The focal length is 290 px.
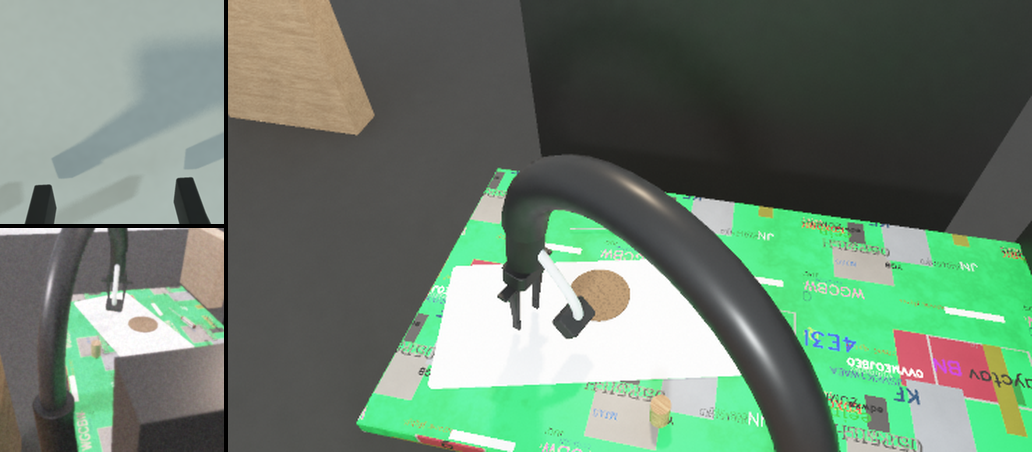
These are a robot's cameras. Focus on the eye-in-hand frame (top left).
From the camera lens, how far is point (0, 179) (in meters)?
0.101

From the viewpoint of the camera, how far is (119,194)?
0.365 feet

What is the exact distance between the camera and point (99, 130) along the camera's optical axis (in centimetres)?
8.8

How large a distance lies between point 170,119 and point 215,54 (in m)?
0.024

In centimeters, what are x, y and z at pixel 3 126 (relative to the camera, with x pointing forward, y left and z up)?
(8.5, 3.2, -0.4)

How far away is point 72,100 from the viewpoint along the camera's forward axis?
80 millimetres

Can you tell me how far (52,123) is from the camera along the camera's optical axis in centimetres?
8.5

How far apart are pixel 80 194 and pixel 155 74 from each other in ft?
0.192

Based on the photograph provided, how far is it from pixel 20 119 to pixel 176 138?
0.160 ft

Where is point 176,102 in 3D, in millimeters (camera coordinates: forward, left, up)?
(83, -19, 3)

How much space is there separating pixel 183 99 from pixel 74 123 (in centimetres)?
3.3

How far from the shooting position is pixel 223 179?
10.9 cm

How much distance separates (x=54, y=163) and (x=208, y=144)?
0.052m

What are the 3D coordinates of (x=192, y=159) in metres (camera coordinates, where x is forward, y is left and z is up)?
(0.100, -0.028, -0.017)

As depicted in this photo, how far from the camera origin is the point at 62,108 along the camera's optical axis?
8.2 centimetres

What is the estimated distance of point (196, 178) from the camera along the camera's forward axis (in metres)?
0.107

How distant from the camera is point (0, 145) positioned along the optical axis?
0.090 m
